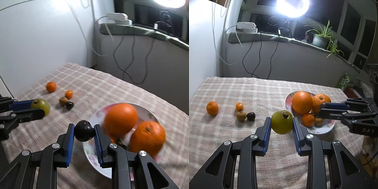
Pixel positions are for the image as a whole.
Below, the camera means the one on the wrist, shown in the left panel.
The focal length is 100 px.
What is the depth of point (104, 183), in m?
0.138
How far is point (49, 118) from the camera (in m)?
0.269
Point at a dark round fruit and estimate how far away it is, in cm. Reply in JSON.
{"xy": [84, 131], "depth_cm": 10.9}
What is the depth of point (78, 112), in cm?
27.6
